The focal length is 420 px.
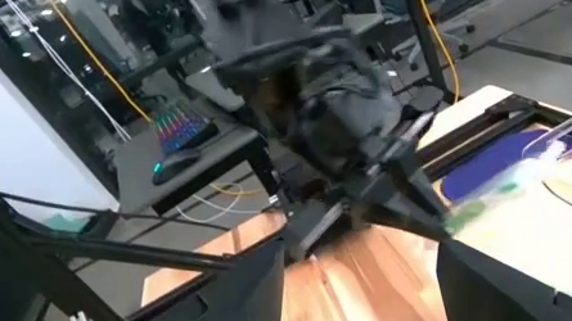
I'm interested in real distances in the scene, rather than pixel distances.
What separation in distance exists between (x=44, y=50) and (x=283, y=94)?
350.4 cm

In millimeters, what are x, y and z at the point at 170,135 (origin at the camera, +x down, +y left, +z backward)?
(-68, 319, -1210)

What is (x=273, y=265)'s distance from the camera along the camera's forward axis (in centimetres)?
8.9

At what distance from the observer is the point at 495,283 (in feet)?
0.241

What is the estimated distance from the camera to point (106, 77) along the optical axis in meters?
3.462

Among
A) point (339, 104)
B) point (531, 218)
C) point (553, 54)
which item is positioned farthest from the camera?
point (553, 54)

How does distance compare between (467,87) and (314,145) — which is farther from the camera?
(467,87)

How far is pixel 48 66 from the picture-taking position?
3301 millimetres

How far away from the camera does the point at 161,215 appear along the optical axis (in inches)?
37.70

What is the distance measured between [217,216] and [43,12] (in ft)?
6.589

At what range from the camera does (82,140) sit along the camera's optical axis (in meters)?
3.505

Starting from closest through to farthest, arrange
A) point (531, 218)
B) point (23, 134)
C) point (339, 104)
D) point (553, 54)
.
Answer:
point (339, 104) < point (531, 218) < point (553, 54) < point (23, 134)

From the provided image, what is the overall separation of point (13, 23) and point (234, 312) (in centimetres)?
376.2

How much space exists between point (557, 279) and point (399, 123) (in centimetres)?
24.5

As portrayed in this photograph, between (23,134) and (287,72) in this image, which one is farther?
(23,134)

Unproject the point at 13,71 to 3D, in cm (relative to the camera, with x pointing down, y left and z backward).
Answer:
(-63.6, 194.9, -323.0)

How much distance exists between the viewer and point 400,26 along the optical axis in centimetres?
329.7

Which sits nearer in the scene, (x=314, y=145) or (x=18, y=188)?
(x=314, y=145)

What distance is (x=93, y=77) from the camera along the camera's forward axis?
3435 millimetres

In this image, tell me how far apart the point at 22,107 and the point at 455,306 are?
3.683 metres

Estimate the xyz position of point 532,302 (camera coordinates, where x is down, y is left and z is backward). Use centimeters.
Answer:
(2.4, -4.2, -6.5)

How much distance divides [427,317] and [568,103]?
2111 mm

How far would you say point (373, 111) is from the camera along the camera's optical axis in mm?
309
